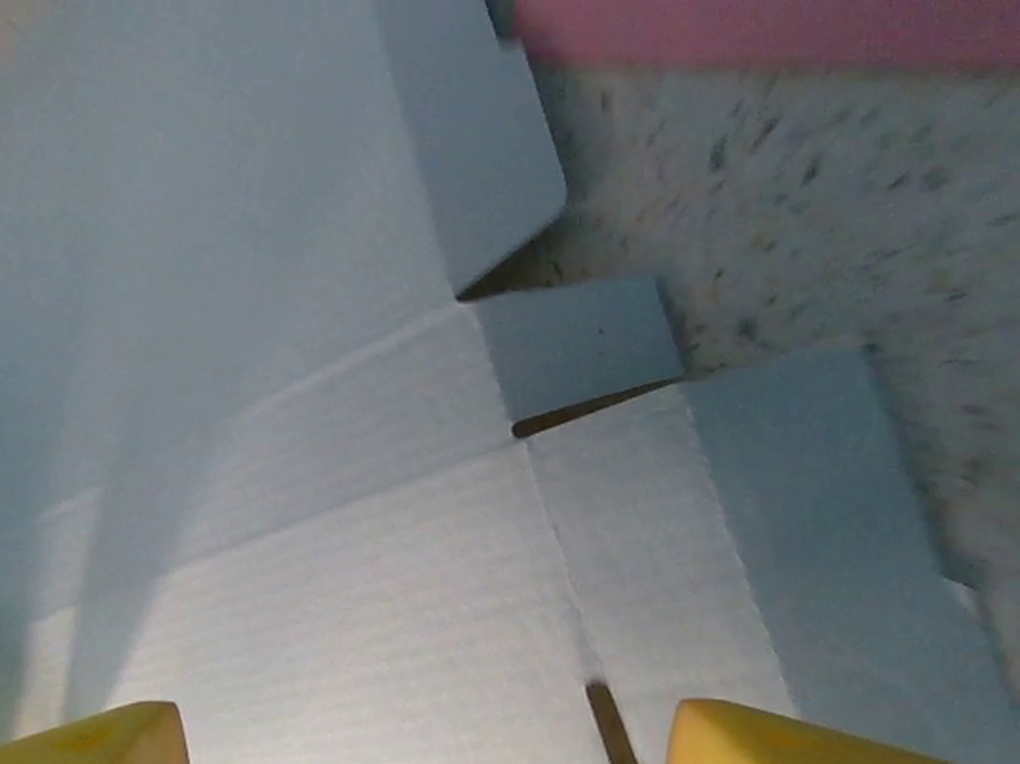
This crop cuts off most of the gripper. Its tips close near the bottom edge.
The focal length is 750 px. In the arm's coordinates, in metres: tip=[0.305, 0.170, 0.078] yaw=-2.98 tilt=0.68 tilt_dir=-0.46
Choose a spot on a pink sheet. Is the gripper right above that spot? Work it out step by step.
Pink sheet: pixel (591, 33)
Spot straight below the gripper: (616, 606)
Gap right in the image ≈ -0.004 m
Gap up in the image ≈ 0.112 m
Image right, in the arm's axes = (cos(yaw), sin(yaw)) = (cos(-2.98), sin(-2.98)) = (-0.987, -0.161)
Image up, in the arm's axes = (-sin(yaw), cos(yaw)) = (0.161, -0.987)
Move = gap right × image right + gap up × image up = -0.004 × (-0.987, -0.161) + 0.112 × (0.161, -0.987) = (0.022, -0.110) m
New position = tip + move = (0.305, 0.170) + (0.022, -0.110) = (0.327, 0.060) m
Distance to move = √(0.022² + (-0.110)²) = 0.112 m
Lined up (within 0.02 m)? 0.112 ≥ 0.02, so no
